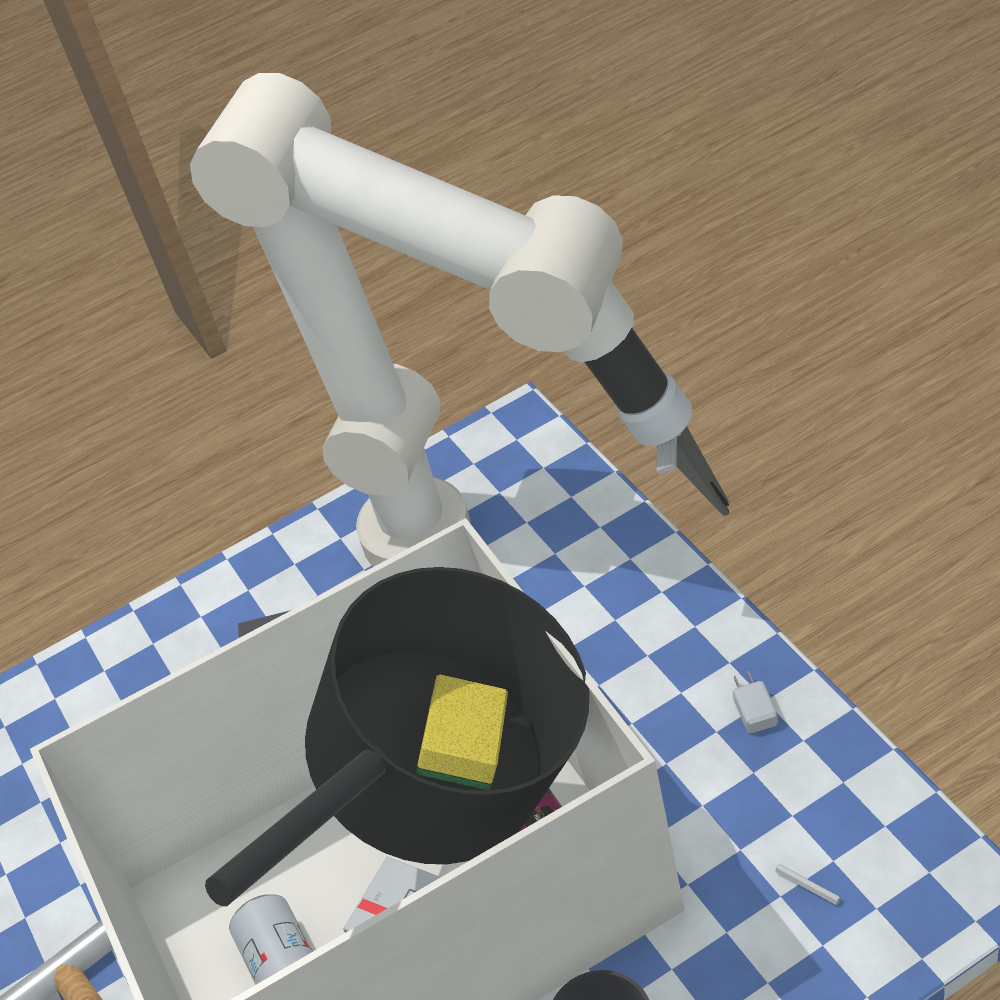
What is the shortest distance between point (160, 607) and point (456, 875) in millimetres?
637

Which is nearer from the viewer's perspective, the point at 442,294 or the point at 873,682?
the point at 873,682

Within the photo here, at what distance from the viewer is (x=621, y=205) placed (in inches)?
131.44

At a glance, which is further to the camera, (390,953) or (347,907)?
(347,907)

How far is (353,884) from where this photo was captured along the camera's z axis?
1438 millimetres

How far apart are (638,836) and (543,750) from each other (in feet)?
0.38

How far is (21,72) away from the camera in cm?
413.6

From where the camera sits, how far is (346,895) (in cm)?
143.1

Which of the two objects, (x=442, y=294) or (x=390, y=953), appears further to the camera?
(x=442, y=294)

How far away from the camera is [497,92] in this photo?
3.69m

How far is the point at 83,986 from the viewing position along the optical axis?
1.39 meters

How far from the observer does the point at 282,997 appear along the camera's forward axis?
115.9 cm

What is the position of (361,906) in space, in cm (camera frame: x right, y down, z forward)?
(-11.6, 33.9, 138.8)

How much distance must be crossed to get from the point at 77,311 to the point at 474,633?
2290 mm

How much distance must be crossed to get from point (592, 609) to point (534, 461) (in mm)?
216

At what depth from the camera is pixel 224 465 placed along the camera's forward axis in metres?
3.03

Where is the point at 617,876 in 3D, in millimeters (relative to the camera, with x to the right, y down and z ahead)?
(91, 290, 1283)
